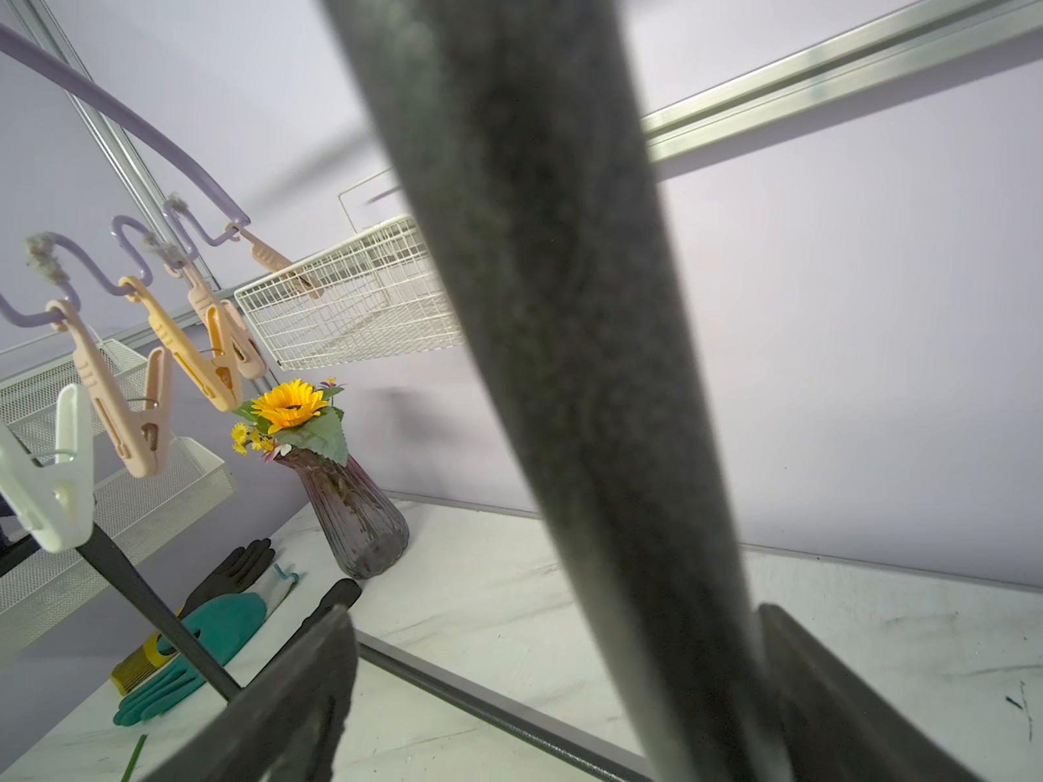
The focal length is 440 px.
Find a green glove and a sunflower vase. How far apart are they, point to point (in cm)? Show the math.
Green glove: at (227, 620), depth ≈ 61.6 cm
Sunflower vase: at (292, 433), depth ≈ 49.5 cm
Gap in the image plane ≈ 30.6 cm
Depth gap = 61.6 − 49.5 = 12.1 cm
Total distance = √(gap in the image plane² + depth gap²) = √(30.6² + 12.1²) = 32.9 cm
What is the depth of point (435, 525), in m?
0.681
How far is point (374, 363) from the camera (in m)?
0.675
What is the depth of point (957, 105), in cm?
25.2
